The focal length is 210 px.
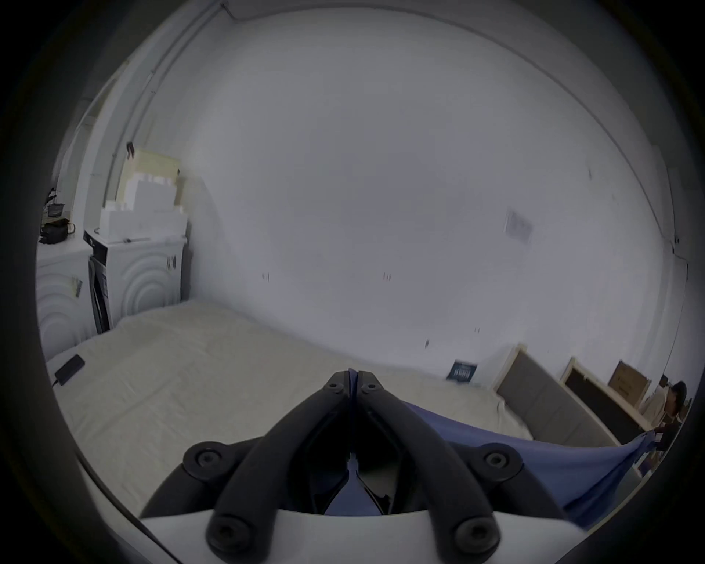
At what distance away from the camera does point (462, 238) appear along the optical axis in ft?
3.246

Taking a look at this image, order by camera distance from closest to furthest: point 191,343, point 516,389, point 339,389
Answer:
point 339,389 < point 191,343 < point 516,389

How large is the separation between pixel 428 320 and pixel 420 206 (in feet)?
2.000

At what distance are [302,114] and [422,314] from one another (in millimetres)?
1344

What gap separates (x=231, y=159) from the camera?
102.1 cm

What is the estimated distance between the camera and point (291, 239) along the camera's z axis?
1.079 meters

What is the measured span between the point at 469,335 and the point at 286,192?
131.5cm

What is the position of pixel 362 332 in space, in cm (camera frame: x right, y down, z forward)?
(5.0, 27.3, 113.1)

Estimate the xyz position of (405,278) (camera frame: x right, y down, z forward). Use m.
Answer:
(0.271, -0.024, 1.058)

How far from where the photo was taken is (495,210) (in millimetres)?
936

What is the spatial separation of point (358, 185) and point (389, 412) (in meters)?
1.073

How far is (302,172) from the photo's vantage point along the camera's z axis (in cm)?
100.5

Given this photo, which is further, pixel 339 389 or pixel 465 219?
pixel 465 219

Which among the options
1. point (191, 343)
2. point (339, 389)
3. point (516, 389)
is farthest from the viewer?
point (516, 389)

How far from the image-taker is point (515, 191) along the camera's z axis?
2.934 feet

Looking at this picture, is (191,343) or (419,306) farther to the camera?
(419,306)

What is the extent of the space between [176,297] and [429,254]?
1579 mm

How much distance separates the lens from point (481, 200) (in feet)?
3.072

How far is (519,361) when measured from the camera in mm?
908

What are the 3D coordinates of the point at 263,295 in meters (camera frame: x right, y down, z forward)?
(-0.528, 0.077, 1.156)

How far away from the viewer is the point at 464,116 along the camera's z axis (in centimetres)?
83.9

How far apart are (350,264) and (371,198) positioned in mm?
362

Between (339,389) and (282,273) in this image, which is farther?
(282,273)
